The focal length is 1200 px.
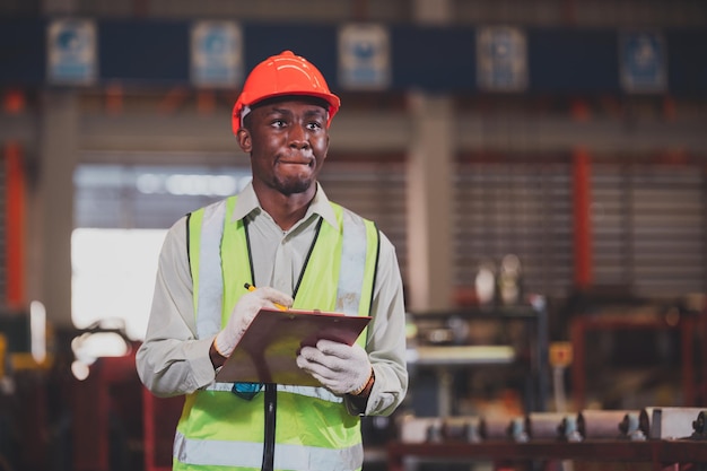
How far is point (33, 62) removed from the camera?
13430 mm

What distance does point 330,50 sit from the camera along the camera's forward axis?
13.5 meters

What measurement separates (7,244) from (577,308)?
7948 millimetres

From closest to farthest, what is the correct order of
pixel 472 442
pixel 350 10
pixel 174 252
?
pixel 174 252
pixel 472 442
pixel 350 10

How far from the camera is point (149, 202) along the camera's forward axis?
17.2 metres

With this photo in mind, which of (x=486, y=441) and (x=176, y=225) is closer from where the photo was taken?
(x=176, y=225)

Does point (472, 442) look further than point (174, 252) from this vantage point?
Yes

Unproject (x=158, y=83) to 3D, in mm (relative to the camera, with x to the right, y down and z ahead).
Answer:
(-2171, -1699, 13391)

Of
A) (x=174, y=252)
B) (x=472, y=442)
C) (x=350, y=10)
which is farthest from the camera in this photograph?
(x=350, y=10)

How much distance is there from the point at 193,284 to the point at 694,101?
16240 mm

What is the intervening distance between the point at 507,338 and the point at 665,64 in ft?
13.7

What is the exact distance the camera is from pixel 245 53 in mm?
13344

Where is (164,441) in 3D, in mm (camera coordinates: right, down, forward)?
(-1031, 1121, 6551)

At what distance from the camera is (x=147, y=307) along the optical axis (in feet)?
57.7

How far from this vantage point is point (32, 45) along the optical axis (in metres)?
13.4

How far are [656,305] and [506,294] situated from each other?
4442mm

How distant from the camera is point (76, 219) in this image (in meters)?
16.3

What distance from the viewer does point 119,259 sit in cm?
1722

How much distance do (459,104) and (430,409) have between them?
819 centimetres

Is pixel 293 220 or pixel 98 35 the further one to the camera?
pixel 98 35

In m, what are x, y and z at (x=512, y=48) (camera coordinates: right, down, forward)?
(1.84, -2.18, 13.95)

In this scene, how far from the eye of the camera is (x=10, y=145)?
15.5 m

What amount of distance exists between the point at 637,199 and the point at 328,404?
15.7m
